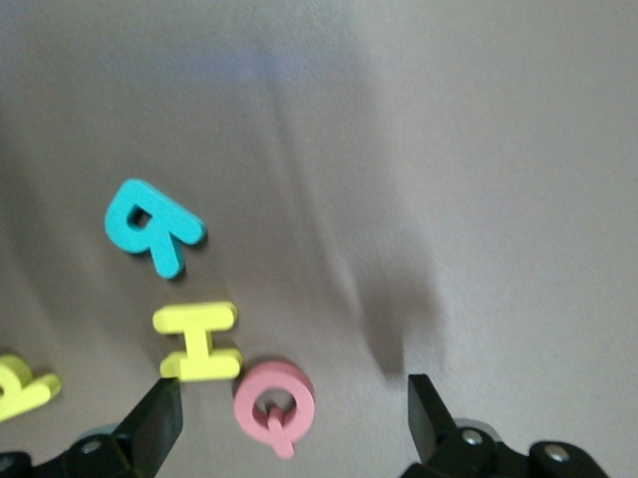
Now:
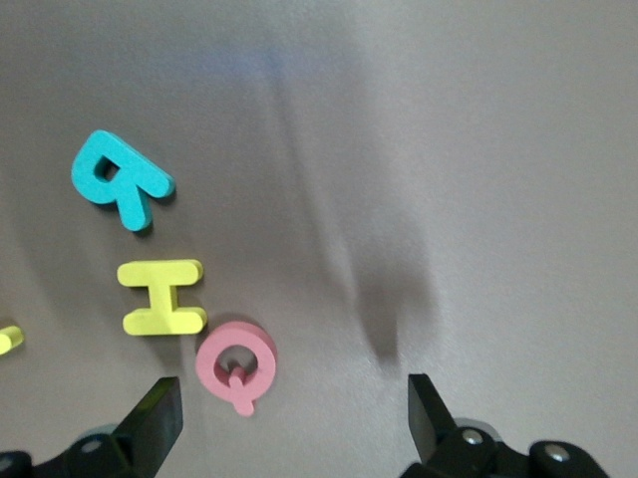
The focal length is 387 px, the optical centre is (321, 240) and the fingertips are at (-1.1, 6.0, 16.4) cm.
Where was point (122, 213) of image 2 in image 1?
[155, 260]
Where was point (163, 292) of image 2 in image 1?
[199, 337]
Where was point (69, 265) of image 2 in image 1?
[104, 314]
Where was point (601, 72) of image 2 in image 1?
out of view
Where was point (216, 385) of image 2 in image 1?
[256, 429]
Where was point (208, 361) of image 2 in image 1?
[247, 405]
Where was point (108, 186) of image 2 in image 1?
[141, 234]
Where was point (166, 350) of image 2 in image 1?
[203, 396]
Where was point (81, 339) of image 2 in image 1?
[118, 386]
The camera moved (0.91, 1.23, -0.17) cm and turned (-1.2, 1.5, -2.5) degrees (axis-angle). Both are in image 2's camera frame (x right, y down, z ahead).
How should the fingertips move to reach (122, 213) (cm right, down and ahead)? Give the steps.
In image 1: (155, 260)
Lens distortion: small
Corrected for the turn = (155, 260) rotated by (1.2, -1.5, 2.5) degrees = (142, 245)
Shift in y = 245 − 213 = 32 px
Pixels from centre = 245 − 240 = 5 px
Depth = (focal length × move down − pixels from centre × move ahead) / shift = (387 × 1.23 − 5 × (-0.17)) / 32 = (476.01 − (-0.85)) / 32 = 476.86 / 32 = 14.9 cm
Right of the camera = (x − centre x) × depth / focal length = (122 − 321) × 14.9 / 387 = -7.7 cm
Down from the camera = (y − centre y) × depth / focal length = (213 − 240) × 14.9 / 387 = -1.0 cm
From the fingertips = (right, down, depth) − fingertips = (-7.7, -1.0, 14.9) − (-1.1, 6.0, 16.4) = (-6.6, -7.0, -1.5) cm
Between the fingers? no
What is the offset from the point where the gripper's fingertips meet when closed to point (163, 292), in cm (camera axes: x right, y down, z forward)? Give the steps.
In image 1: (199, 337)
Lens distortion: small
Corrected for the turn = (199, 337) rotated by (1.2, -1.5, 2.5) degrees = (184, 324)
Shift in y = 324 − 292 = 32 px
Pixels from centre = 324 − 240 = 84 px
Depth = (focal length × move down − pixels from centre × move ahead) / shift = (387 × 1.23 − 84 × (-0.17)) / 32 = (476.01 − (-14.28)) / 32 = 490.29 / 32 = 15.3 cm
Right of the camera = (x − centre x) × depth / focal length = (163 − 321) × 15.3 / 387 = -6.2 cm
Down from the camera = (y − centre y) × depth / focal length = (292 − 240) × 15.3 / 387 = 2.1 cm
From the fingertips = (right, down, depth) − fingertips = (-6.2, 2.1, 15.3) − (-1.1, 6.0, 16.4) = (-5.1, -3.9, -1.1) cm
Between the fingers? no
